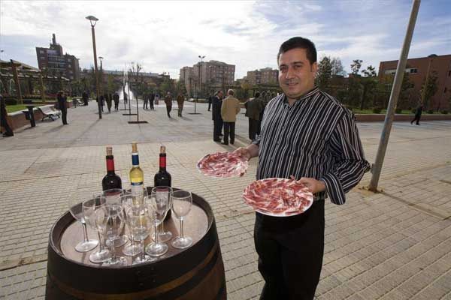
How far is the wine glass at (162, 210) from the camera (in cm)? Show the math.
Endpoints: (161, 186), (162, 241)
Physical size ~ 36.1 cm
Size in pixels = sqrt((162 - 161)**2 + (241 - 186)**2) = 55 px
Focal length ~ 240 px
Distance = focal length * physical size / size in pixels = 240 * 36.1 / 55 = 157.5 cm
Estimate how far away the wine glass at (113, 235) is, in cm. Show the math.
Endpoints: (117, 205), (114, 265)
Physical size ~ 35.3 cm
Size in pixels = sqrt((117 - 114)**2 + (265 - 205)**2) = 60 px
Distance = focal length * physical size / size in pixels = 240 * 35.3 / 60 = 141.2 cm
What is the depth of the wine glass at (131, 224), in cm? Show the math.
Endpoints: (130, 193), (132, 256)
Physical size ~ 37.0 cm
Size in pixels = sqrt((132 - 130)**2 + (256 - 193)**2) = 63 px
Distance = focal length * physical size / size in pixels = 240 * 37.0 / 63 = 141.0 cm
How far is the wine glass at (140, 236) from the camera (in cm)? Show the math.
Endpoints: (133, 207), (139, 263)
Physical size ~ 32.5 cm
Size in pixels = sqrt((139 - 133)**2 + (263 - 207)**2) = 56 px
Distance = focal length * physical size / size in pixels = 240 * 32.5 / 56 = 139.3 cm
